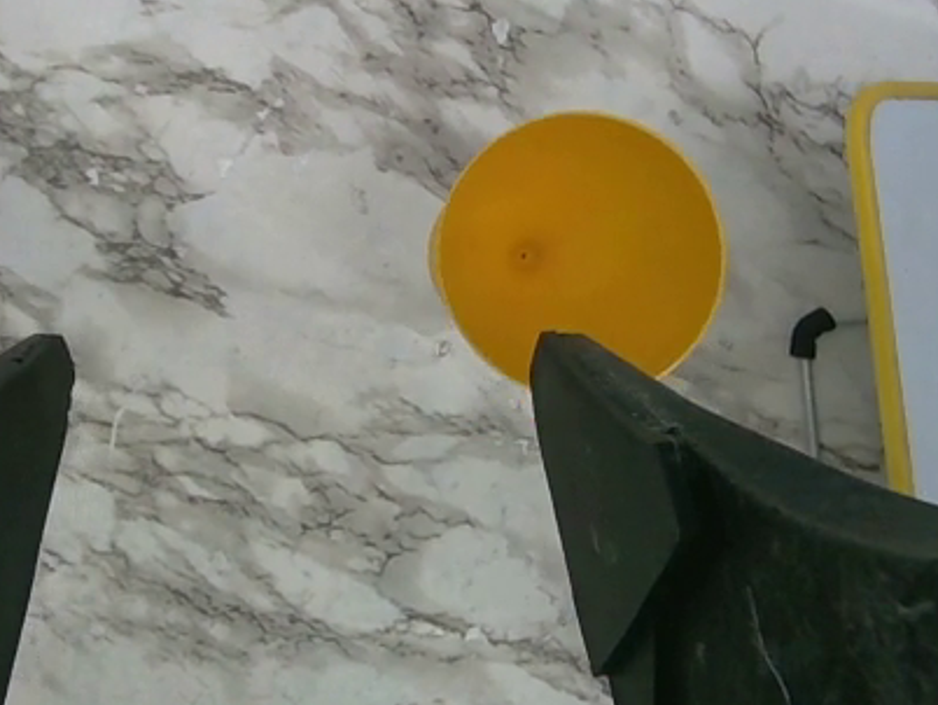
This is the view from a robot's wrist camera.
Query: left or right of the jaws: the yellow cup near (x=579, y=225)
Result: right
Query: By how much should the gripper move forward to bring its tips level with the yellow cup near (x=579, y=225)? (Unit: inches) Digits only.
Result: 4.9
